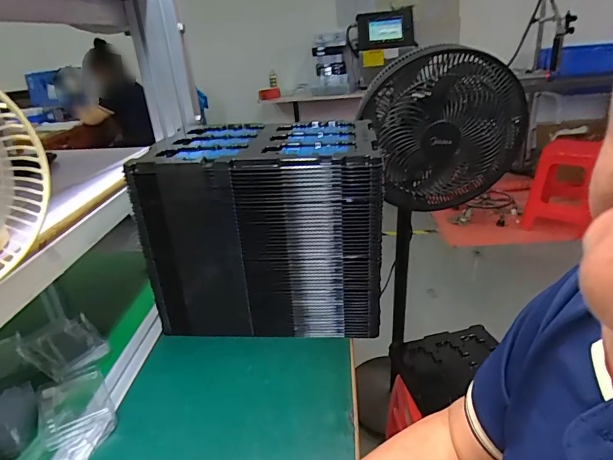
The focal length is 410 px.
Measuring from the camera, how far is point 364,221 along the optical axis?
0.528 m

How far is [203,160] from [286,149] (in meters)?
0.114

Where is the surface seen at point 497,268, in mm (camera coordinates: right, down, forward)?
(1030, 207, 2197)

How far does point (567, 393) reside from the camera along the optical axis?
0.807 ft

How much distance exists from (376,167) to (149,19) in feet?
1.541

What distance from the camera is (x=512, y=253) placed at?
224.2 centimetres

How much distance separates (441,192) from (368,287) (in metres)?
0.428

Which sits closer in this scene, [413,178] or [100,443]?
[100,443]

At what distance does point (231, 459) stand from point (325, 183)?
1.092 feet

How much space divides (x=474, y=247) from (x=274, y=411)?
2.018 meters

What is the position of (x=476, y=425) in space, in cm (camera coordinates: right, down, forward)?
(14.8, 17.0, 35.5)

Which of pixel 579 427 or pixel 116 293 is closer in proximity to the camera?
pixel 579 427

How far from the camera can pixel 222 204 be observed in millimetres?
530

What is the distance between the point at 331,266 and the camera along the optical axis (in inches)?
22.27

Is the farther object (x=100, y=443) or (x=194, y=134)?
(x=194, y=134)

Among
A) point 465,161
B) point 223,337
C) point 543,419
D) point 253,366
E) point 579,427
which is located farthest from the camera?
point 465,161

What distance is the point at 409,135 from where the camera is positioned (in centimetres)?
81.9

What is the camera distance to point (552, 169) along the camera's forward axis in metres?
2.229

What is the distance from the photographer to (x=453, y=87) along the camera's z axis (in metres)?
0.779

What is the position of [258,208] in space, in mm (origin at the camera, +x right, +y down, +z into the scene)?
(-62, -28, 531)

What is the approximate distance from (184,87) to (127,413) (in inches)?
22.81

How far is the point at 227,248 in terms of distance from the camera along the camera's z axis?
0.559 m

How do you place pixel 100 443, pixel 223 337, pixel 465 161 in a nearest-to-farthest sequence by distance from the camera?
1. pixel 100 443
2. pixel 223 337
3. pixel 465 161
